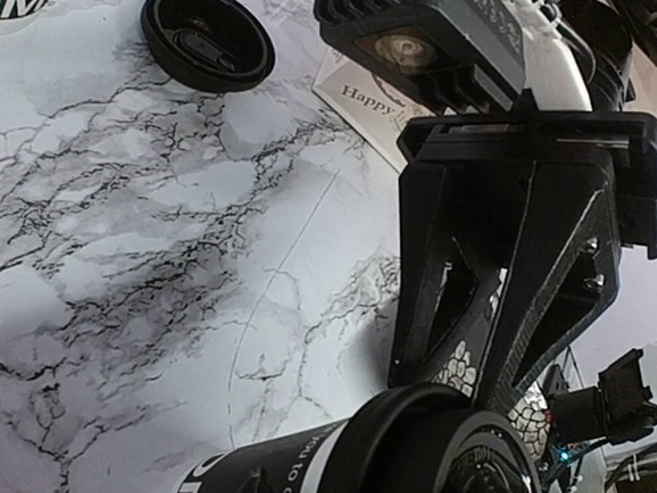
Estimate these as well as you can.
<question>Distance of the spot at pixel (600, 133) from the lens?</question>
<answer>121 millimeters</answer>
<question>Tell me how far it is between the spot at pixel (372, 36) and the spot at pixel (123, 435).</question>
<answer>159 millimeters</answer>
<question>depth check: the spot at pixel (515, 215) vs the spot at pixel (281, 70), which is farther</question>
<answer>The spot at pixel (281, 70)</answer>
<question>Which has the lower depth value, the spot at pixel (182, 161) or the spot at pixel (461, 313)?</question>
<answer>The spot at pixel (461, 313)</answer>
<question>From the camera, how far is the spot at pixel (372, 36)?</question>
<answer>98 millimeters</answer>
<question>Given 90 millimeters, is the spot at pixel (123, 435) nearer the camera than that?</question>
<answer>Nope</answer>
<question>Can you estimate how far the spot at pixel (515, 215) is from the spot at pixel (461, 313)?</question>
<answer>42 millimeters</answer>
